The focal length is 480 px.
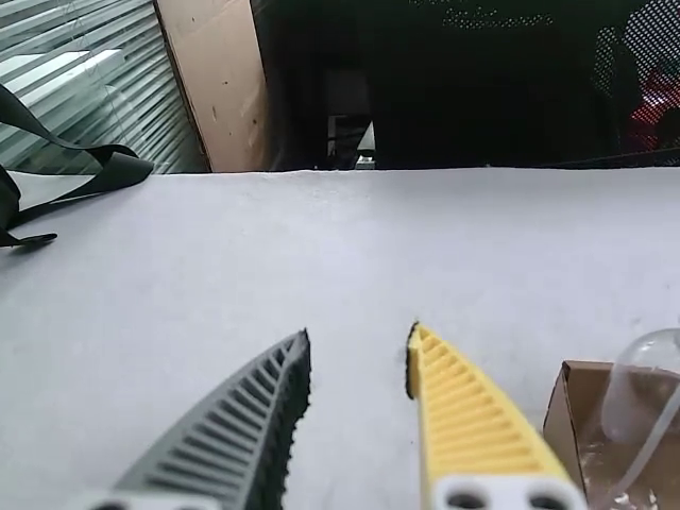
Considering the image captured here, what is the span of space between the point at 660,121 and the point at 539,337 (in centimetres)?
40.1

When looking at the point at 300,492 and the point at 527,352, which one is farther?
the point at 527,352

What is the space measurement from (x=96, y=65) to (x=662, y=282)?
29.84 inches

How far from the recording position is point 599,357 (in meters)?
0.272

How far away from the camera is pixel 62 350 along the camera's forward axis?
0.313 metres

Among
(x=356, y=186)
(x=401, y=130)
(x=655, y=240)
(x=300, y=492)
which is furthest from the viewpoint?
(x=401, y=130)

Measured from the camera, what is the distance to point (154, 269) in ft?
1.218

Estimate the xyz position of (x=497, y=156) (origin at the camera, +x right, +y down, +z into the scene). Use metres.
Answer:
(0.187, -0.117, 0.570)

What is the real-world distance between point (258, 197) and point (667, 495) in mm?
357

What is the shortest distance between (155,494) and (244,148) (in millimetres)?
1131

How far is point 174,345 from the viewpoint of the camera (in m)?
0.307

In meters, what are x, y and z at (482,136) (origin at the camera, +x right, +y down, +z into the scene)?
(0.165, -0.137, 0.556)

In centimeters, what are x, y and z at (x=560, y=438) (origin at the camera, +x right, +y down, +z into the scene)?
(9.2, 7.7, 20.1)

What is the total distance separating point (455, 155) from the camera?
58.2 centimetres

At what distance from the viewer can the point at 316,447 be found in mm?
242

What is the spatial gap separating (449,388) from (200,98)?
0.970m

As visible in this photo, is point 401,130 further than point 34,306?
Yes

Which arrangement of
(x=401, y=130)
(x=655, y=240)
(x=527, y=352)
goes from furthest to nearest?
(x=401, y=130), (x=655, y=240), (x=527, y=352)

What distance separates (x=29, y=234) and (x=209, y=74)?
2.199ft

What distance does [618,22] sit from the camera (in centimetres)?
46.3

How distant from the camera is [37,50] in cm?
61.4

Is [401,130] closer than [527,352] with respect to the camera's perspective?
No

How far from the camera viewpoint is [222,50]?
1.044 meters
